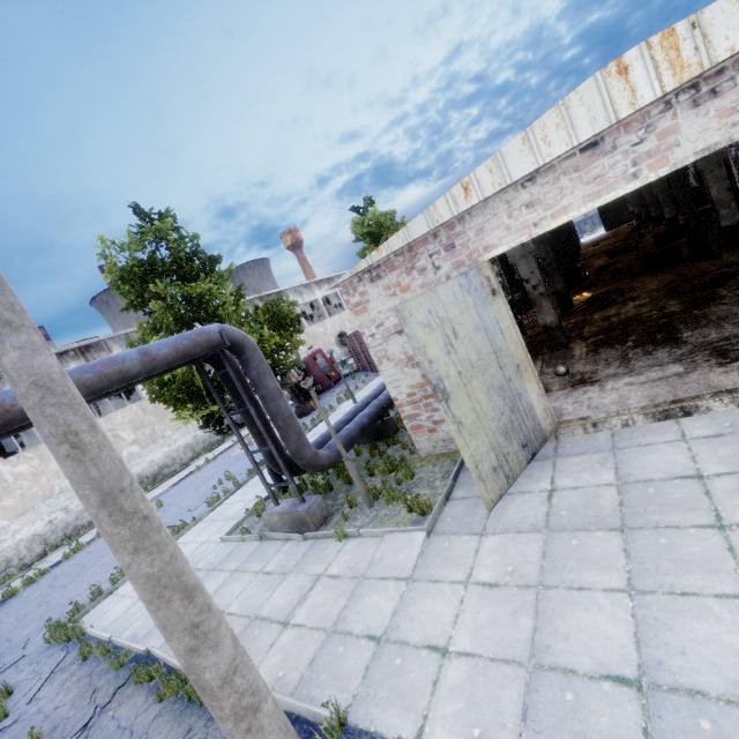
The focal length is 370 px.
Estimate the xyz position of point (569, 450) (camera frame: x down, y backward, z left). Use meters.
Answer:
(1.57, -7.14, -3.87)

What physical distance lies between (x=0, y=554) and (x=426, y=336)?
2418 cm

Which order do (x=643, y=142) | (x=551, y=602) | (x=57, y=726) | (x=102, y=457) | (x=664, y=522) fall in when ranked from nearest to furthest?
(x=102, y=457), (x=551, y=602), (x=664, y=522), (x=643, y=142), (x=57, y=726)

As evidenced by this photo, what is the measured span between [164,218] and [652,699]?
12801 millimetres

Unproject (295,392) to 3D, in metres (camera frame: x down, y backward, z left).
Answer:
(1.39, -22.83, 4.60)

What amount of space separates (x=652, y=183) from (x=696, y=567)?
2762cm

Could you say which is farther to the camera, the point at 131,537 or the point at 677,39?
the point at 677,39

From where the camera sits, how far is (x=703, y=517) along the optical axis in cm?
458

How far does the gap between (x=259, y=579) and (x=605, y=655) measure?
6.54 m

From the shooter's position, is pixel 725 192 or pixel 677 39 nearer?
pixel 677 39

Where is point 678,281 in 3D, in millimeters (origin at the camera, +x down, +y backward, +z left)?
(-3282, -13727, -11475)

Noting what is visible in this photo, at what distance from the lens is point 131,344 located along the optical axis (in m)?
9.47

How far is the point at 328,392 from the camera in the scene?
91.6 ft

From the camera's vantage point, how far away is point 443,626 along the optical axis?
4.82 metres

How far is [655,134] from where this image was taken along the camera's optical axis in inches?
221

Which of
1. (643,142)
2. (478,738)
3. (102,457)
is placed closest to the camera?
(102,457)

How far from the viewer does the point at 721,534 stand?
430cm

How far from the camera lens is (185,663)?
3414 mm

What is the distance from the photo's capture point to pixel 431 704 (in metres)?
4.00

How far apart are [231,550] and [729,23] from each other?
13464 mm

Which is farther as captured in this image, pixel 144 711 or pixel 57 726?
pixel 57 726

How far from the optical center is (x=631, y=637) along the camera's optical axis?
3.73 meters

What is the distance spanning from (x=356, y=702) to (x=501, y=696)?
1.75 metres
